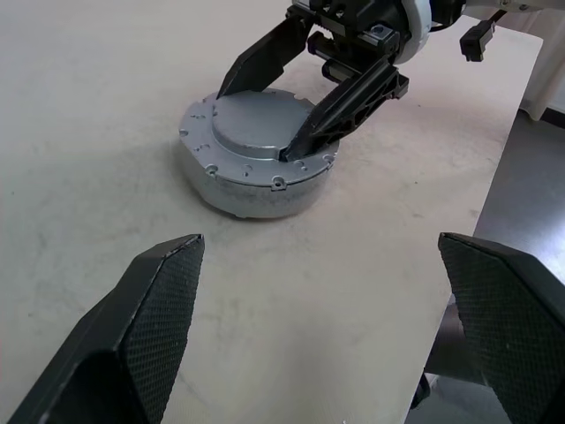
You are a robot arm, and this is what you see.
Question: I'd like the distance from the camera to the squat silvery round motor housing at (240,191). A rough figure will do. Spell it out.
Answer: Seventeen centimetres

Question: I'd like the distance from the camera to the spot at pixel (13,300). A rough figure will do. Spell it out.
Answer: Thirteen centimetres

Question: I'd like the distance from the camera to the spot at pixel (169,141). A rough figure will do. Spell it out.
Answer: Twenty-one centimetres

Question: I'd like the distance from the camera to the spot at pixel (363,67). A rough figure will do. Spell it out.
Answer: Nineteen centimetres

